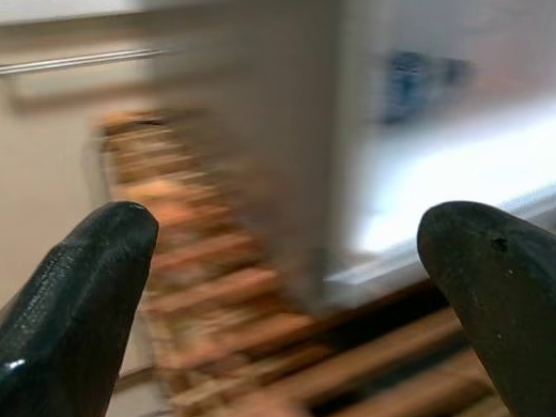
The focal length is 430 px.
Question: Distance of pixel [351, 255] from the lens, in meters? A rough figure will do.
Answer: 0.26m

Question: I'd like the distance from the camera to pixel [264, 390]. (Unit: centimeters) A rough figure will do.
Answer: 25cm

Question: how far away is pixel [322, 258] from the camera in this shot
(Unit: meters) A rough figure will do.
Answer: 0.25m

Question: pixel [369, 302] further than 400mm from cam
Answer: No

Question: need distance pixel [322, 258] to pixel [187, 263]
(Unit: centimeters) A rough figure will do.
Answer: 14cm

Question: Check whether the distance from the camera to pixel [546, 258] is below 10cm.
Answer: Yes

